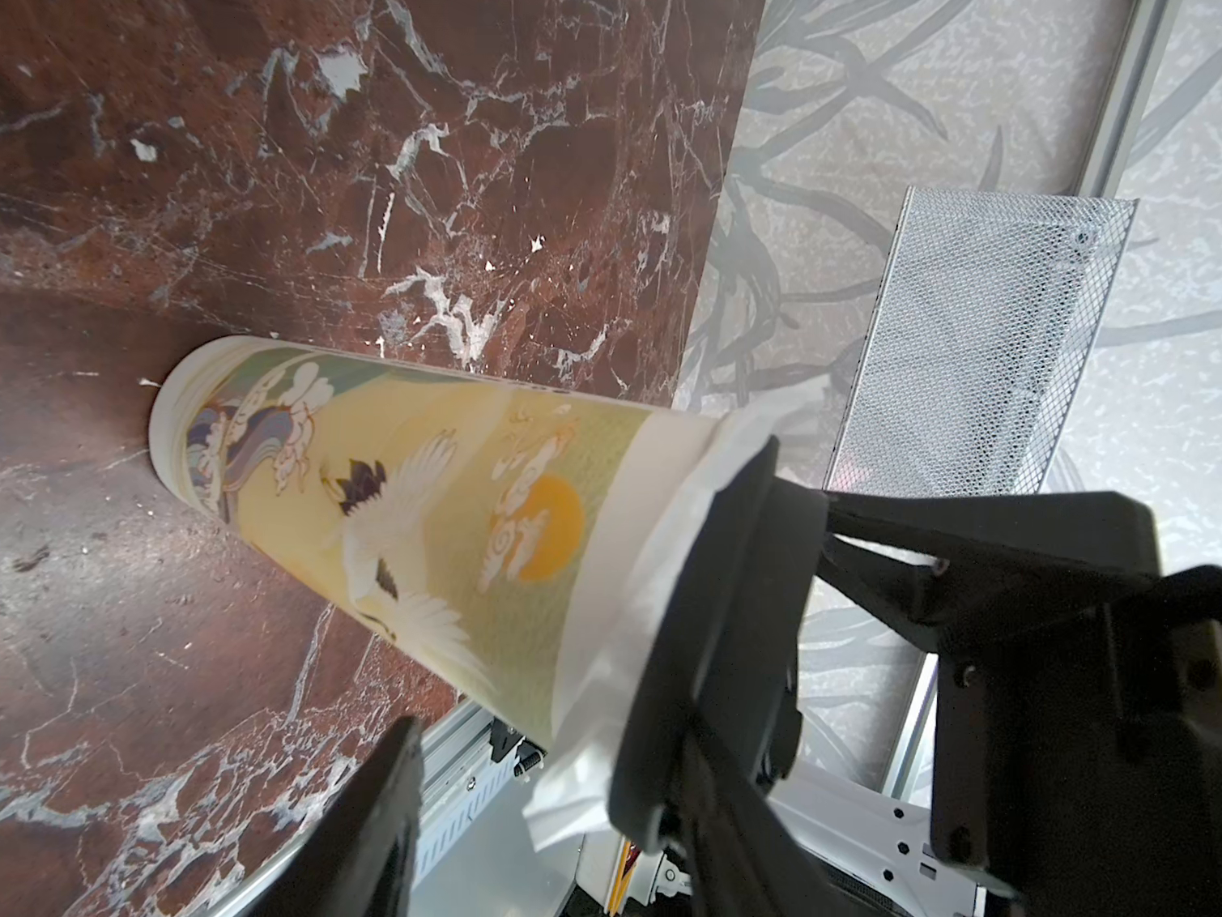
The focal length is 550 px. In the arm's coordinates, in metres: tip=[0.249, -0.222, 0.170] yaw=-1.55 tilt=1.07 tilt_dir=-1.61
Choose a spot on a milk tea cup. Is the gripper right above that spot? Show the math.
Milk tea cup: pixel (434, 496)
Spot straight below the gripper: (409, 661)
Gap right in the image ≈ 0.015 m
Gap up in the image ≈ 0.028 m
Image right, in the arm's axes = (cos(yaw), sin(yaw)) = (cos(-1.55), sin(-1.55)) = (0.021, -1.000)
Image up, in the arm's axes = (-sin(yaw), cos(yaw)) = (1.000, 0.021)
Move = gap right · image right + gap up · image up = 0.015 · (0.021, -1.000) + 0.028 · (1.000, 0.021) = (0.028, -0.014) m
Target = tip + move = (0.249, -0.222) + (0.028, -0.014) = (0.277, -0.236) m
Distance to move = √(0.028² + (-0.014)²) = 0.031 m
Lined up (within 0.02 m)? 0.031 ≥ 0.02, so no
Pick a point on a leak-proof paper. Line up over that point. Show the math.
Leak-proof paper: pixel (618, 671)
Spot straight below the gripper: (409, 661)
Gap right in the image ≈ 0.003 m
Gap up in the image ≈ 0.020 m
Image right, in the arm's axes = (cos(yaw), sin(yaw)) = (cos(-1.55), sin(-1.55)) = (0.021, -1.000)
Image up, in the arm's axes = (-sin(yaw), cos(yaw)) = (1.000, 0.021)
Move = gap right · image right + gap up · image up = 0.003 · (0.021, -1.000) + 0.020 · (1.000, 0.021) = (0.020, -0.003) m
Target = tip + move = (0.249, -0.222) + (0.020, -0.003) = (0.269, -0.225) m
Distance to move = √(0.020² + (-0.003)²) = 0.02022 m
Lined up before moving (within 0.02 m)? 0.02022 ≥ 0.02, so no
